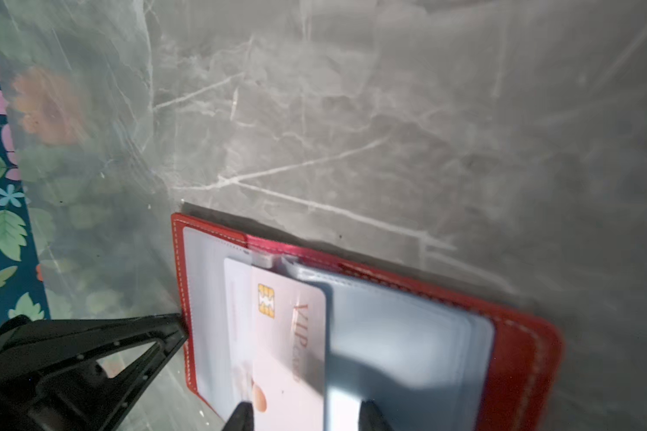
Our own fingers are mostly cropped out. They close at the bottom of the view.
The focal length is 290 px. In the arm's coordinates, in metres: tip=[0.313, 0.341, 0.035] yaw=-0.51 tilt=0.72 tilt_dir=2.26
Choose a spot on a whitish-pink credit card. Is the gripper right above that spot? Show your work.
Whitish-pink credit card: pixel (286, 358)
Going straight down, the gripper lands at: (330, 388)
Error right in the image ≈ -0.022 m
Error up in the image ≈ 0.004 m
Image right, in the arm's axes = (cos(yaw), sin(yaw)) = (cos(-0.51), sin(-0.51)) = (0.873, -0.488)
Image up, in the arm's axes = (-sin(yaw), cos(yaw)) = (0.488, 0.873)
Move = error right * image right + error up * image up = -0.022 * (0.873, -0.488) + 0.004 * (0.488, 0.873) = (-0.017, 0.014) m
Goal = tip + move = (0.313, 0.341) + (-0.017, 0.014) = (0.296, 0.355) m
Length of the move = sqrt((-0.017)^2 + 0.014^2) = 0.022 m
Lined up (within 0.02 m)? 0.022 >= 0.02, so no
